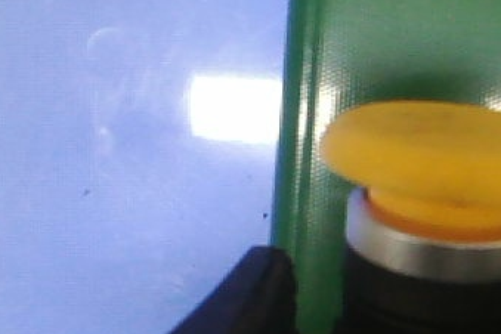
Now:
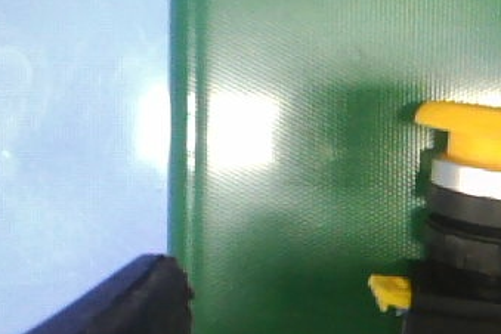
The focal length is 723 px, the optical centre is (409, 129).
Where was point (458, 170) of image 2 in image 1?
moved
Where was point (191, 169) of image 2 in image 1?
[298, 157]
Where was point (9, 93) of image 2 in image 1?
[112, 73]
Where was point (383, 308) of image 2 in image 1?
hidden
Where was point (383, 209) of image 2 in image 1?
hidden
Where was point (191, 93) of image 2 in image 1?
[304, 83]
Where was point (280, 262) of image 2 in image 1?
hidden
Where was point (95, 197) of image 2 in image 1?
[186, 179]
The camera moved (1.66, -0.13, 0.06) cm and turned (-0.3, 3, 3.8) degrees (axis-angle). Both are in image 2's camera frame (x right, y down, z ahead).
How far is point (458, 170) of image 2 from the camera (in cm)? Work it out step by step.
Match in image 1: it moved, so can't triangulate
Depth ≈ 14.9 cm
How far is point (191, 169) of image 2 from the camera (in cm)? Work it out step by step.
Match in image 1: (298, 157)
Lens distortion: small
With the camera's turn undone = (298, 157) rotated by (0.3, -3, -3.8) degrees = (261, 162)
Parallax in x = 261 - 191 = 70 px
Pixels from centre = 261 - 409 = -148 px
Depth = (focal length × move right - pixels from centre × move ahead) / parallax = (723 × 1.66 - (-148) × 0.06) / 70 = (1200.18 - (-8.88)) / 70 = 1209.06 / 70 = 17.3 cm
